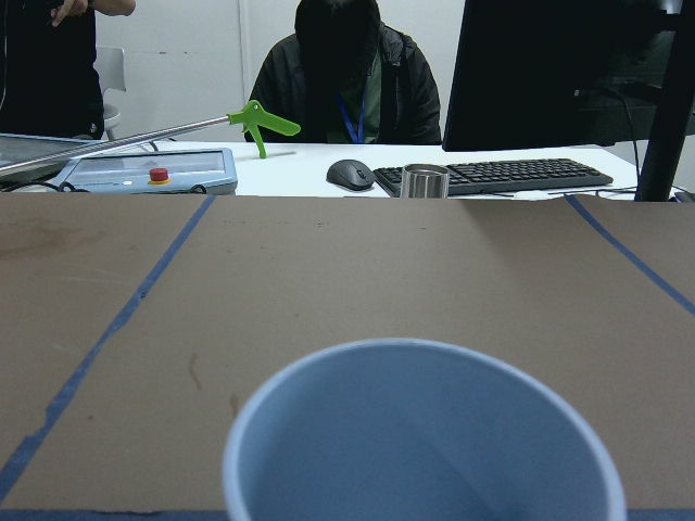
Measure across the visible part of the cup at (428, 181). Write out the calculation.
Physical size: about 5.4 cm
Edge pixels: (402, 181), (447, 181)
Apparent size = 447 - 402 = 45 px
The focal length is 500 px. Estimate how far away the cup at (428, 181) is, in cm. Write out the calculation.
Depth = focal length * physical size / apparent size = 500 * 5.4 / 45 = 60.0 cm
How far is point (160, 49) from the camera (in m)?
2.270
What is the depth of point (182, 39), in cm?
225.5
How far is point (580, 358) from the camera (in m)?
0.309
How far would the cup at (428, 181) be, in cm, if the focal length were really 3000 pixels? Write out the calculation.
Depth = focal length * physical size / apparent size = 3000 * 5.4 / 45 = 360.0 cm
